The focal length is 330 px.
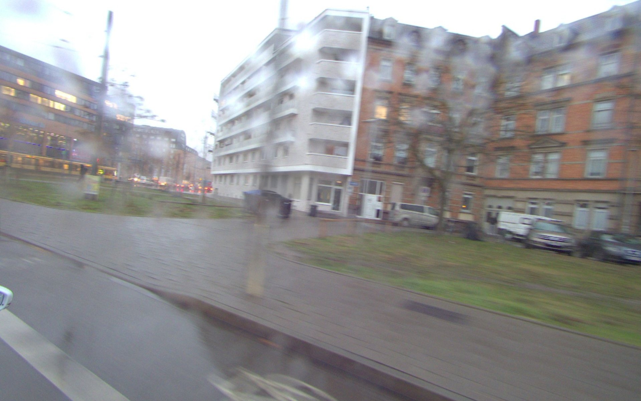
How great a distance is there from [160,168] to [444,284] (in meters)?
49.3

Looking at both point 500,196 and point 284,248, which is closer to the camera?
point 284,248

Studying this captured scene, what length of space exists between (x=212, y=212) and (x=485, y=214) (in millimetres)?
25948

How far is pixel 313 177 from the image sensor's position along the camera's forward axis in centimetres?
3209

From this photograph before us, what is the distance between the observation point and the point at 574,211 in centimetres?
2587

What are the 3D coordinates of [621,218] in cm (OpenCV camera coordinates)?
(2128, 61, 2339)

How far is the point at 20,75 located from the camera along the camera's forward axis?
13347mm

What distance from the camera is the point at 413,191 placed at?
1239 inches

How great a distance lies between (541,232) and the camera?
50.8 ft

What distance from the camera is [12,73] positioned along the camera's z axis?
13.2 metres

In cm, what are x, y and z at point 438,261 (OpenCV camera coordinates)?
(343, 147, 969)

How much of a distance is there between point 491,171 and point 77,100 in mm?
32124

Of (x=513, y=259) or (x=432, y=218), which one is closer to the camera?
(x=513, y=259)

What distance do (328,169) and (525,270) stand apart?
2227 cm

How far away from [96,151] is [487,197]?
31.7 metres

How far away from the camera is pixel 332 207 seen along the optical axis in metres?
32.4

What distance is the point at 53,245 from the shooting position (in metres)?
6.70

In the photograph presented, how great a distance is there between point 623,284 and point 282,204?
51.0 feet

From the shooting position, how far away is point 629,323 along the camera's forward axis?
5.42 meters

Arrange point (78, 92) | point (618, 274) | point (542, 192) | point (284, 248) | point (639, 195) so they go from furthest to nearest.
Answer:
point (542, 192), point (639, 195), point (78, 92), point (618, 274), point (284, 248)

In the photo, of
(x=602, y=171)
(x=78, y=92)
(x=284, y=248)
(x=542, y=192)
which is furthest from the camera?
(x=542, y=192)

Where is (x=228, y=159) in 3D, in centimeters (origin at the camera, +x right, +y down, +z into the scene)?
(-1577, -816, 5542)

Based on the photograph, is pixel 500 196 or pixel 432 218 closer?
pixel 432 218
